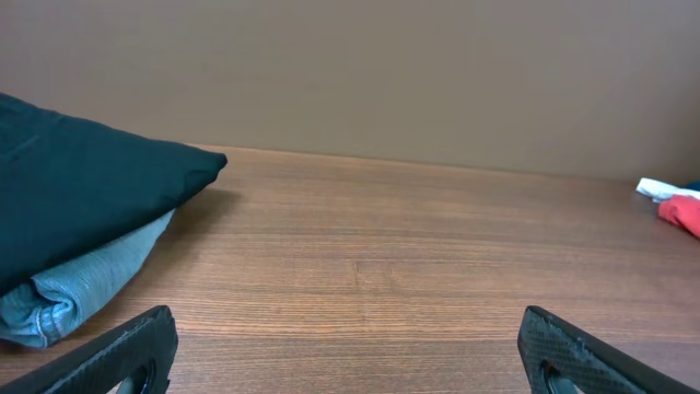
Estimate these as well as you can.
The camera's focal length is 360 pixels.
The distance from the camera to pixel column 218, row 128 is 0.581 m.
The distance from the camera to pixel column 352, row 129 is 0.604 m.
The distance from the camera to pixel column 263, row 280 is 0.342 m.
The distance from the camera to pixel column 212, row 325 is 0.290 m.
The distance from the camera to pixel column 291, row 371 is 0.266 m.
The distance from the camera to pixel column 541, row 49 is 0.560 m.
